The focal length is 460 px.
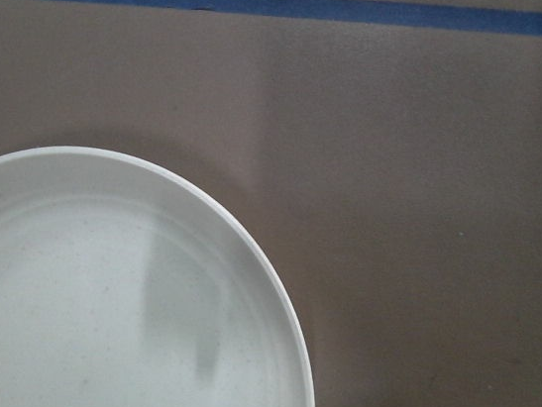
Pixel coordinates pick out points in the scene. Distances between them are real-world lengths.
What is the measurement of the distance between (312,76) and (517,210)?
10.3cm

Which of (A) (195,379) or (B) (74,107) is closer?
(A) (195,379)

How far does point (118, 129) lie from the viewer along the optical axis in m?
0.21

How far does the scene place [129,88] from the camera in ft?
0.70

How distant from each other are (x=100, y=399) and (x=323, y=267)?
0.11 metres

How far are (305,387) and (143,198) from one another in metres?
0.10

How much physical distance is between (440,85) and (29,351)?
215 mm

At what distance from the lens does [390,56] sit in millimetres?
199

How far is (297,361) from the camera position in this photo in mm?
178

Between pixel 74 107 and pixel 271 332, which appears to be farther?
pixel 74 107

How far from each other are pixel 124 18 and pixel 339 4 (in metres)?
0.10

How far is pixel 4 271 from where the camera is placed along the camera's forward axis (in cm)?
20.6

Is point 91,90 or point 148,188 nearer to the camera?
point 148,188

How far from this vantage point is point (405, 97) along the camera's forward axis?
0.20m

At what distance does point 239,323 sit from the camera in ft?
0.63

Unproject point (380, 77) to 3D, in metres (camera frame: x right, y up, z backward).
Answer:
(0.048, 0.055, -0.199)

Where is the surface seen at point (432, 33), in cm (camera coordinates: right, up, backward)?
(6.9, 7.3, -19.8)

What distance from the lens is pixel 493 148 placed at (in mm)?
193

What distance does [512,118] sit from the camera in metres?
0.19

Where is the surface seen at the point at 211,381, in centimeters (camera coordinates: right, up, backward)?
(-2.5, -7.6, -19.4)

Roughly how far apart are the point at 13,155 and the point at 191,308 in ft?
0.32
